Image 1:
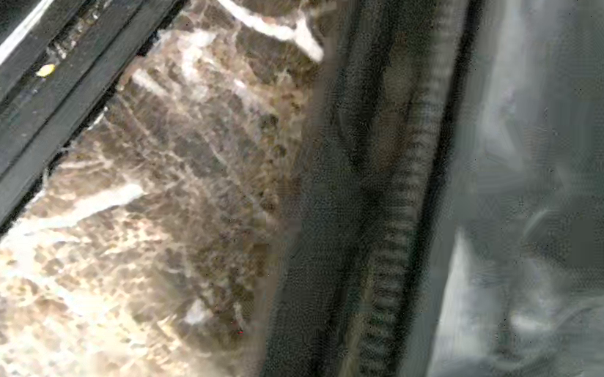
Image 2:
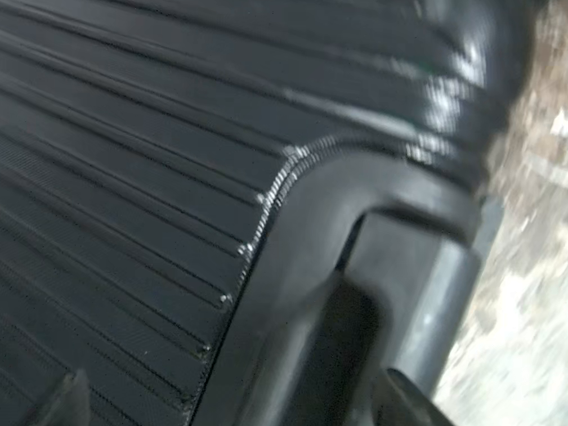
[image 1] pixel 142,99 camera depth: 7.0 inches
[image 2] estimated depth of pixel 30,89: 6.4 inches
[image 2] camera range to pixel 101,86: 6.1 inches
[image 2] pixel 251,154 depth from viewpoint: 5.4 inches
